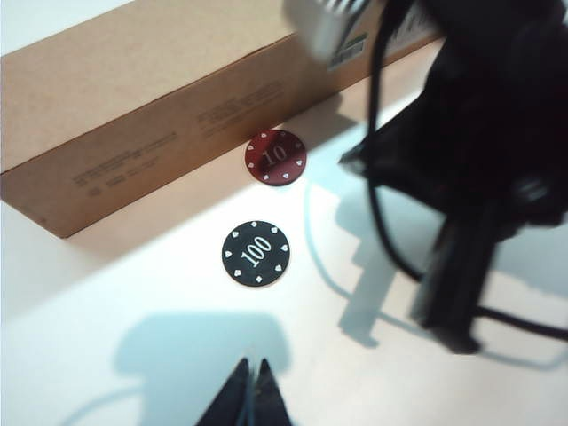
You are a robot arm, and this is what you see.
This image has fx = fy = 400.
range to the box seen at column 134, row 89: 18.6 centimeters.
the black chip seen at column 256, row 253 real width: 3.8 centimeters.
viewer distance to the black chip seen at column 256, row 253: 22.6 centimeters.
